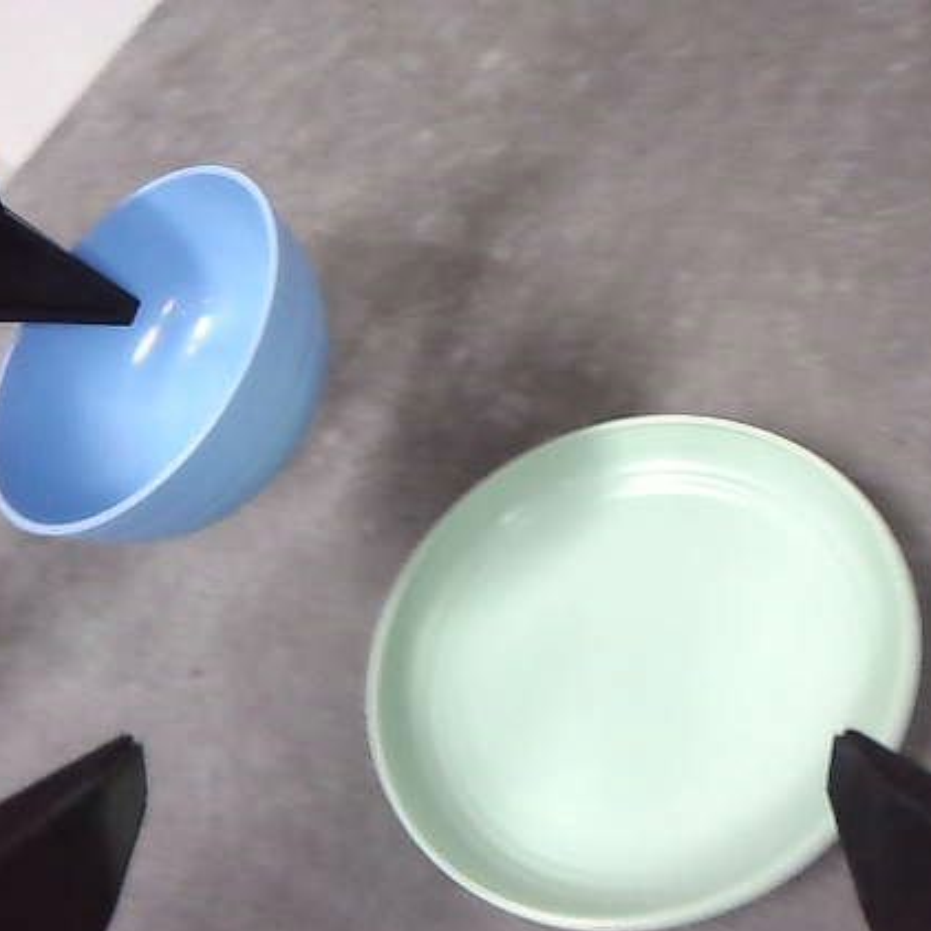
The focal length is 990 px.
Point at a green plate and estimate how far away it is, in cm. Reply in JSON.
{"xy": [634, 638], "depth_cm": 38.0}
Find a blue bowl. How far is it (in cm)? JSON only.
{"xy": [140, 431], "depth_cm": 40.9}
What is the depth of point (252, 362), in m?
0.308
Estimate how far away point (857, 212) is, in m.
0.449
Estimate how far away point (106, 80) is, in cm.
84.3
